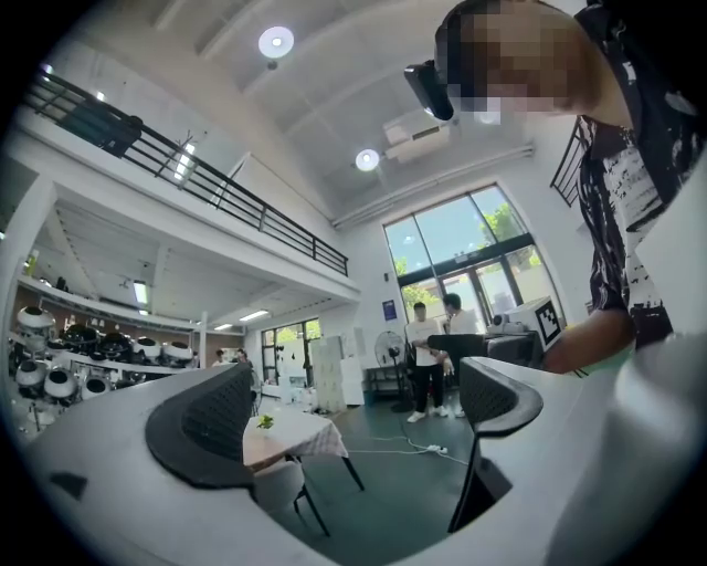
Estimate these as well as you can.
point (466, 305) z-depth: 348.3 cm
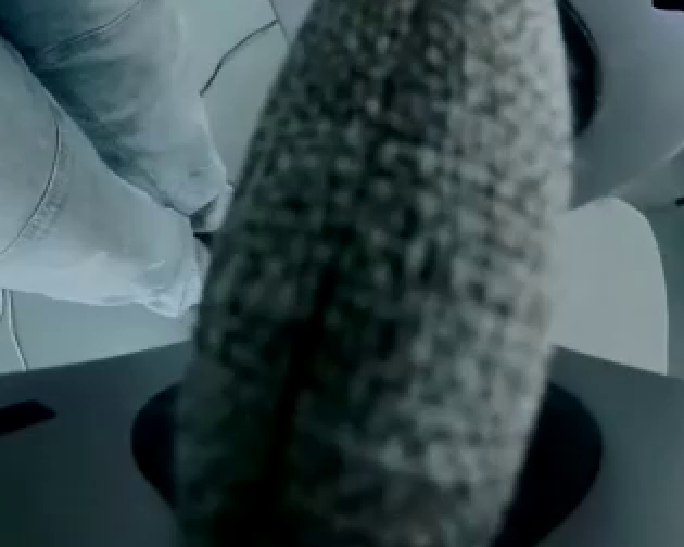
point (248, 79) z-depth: 90.4 cm
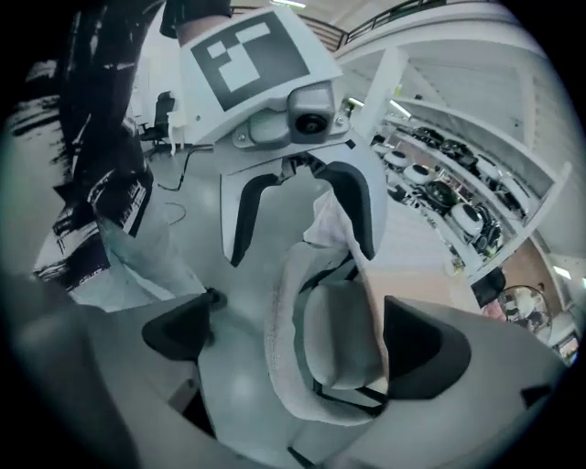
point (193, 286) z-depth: 60.8 cm
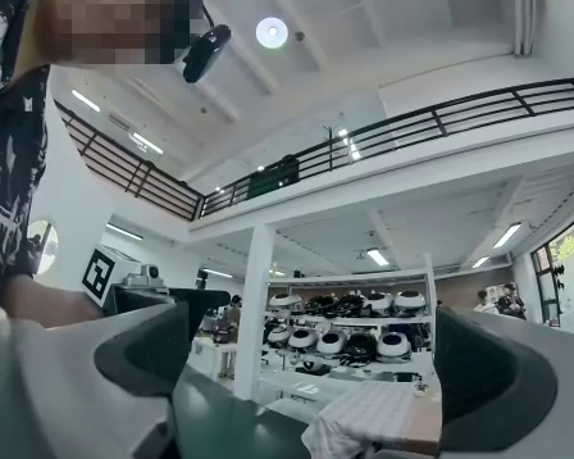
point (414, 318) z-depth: 139.6 cm
